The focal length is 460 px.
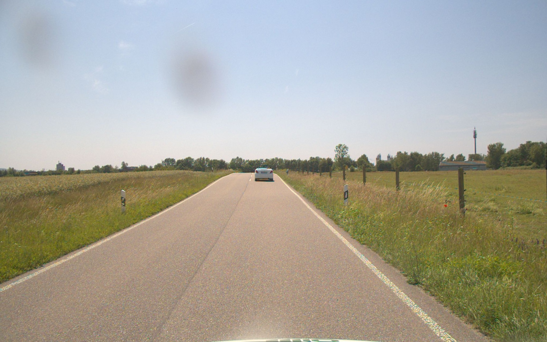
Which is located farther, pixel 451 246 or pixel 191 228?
pixel 191 228

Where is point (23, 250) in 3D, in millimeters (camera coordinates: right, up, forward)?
(-4541, -1396, 8217)

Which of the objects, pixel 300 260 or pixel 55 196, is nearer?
pixel 300 260

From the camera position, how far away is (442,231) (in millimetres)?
8933

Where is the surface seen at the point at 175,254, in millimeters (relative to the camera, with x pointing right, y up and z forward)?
(-1855, -1494, 8320)

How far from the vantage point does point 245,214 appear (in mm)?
14742

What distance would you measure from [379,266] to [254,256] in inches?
83.1

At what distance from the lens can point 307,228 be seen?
11325 millimetres

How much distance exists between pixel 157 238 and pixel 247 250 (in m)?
2.98

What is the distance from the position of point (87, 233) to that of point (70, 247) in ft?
5.11

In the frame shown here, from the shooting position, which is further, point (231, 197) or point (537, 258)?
point (231, 197)

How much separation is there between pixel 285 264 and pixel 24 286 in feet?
12.4

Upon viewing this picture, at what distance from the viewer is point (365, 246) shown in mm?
8995

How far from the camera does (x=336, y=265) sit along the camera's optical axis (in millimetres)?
7265

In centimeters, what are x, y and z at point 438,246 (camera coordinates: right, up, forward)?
(271, -125, 776)

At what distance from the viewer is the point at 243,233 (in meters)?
10.6

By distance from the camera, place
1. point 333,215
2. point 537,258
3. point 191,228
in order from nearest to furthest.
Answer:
point 537,258, point 191,228, point 333,215

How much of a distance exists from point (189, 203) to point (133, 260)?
1277 cm

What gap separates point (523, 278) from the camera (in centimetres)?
575

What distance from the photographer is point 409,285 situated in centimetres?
610

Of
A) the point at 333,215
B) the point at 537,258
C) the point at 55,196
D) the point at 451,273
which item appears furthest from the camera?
the point at 55,196

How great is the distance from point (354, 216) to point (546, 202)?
322 inches

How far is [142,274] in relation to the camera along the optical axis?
22.1ft
